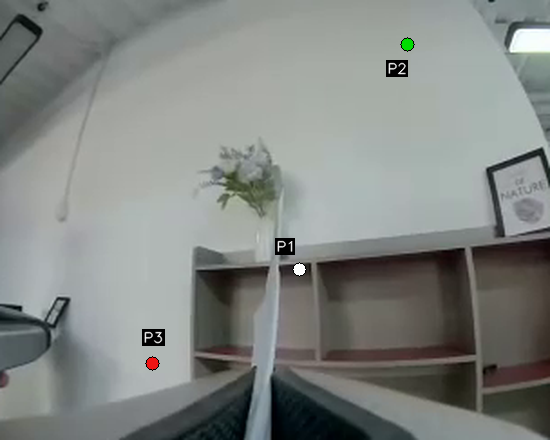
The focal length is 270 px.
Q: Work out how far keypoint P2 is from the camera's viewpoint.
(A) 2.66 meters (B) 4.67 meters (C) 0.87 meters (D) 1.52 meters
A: C
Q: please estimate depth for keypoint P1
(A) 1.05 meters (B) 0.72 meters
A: B
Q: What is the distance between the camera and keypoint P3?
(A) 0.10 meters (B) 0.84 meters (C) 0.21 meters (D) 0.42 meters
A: B
